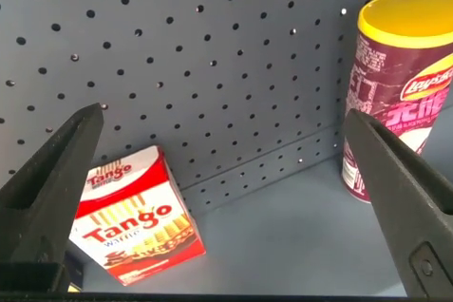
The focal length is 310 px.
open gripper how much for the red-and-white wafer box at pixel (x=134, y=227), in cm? roughly 10.0cm
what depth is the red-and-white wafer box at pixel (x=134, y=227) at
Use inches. roughly 11.1in
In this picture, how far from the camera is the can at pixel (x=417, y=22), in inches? roughly 8.5in
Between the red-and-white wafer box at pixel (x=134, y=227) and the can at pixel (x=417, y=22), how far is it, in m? roughly 0.275m
